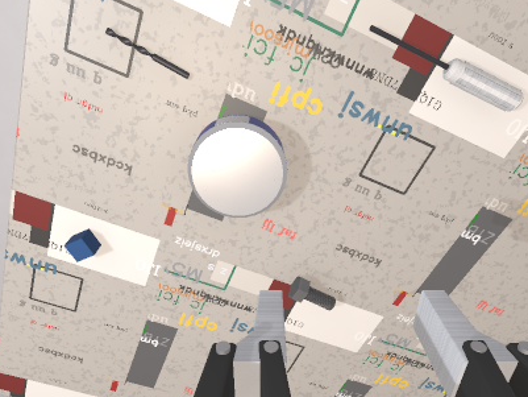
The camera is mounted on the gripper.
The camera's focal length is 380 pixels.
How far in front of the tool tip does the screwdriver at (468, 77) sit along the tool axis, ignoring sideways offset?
approx. 210 millimeters
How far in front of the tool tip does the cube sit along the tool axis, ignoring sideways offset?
approx. 202 millimeters
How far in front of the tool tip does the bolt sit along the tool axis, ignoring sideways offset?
approx. 207 millimeters
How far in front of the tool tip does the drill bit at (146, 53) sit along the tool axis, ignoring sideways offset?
approx. 220 millimeters
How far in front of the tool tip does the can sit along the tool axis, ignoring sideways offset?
approx. 190 millimeters
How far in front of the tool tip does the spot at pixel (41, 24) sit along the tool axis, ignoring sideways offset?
approx. 223 millimeters
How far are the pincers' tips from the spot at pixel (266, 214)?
approx. 237 millimeters
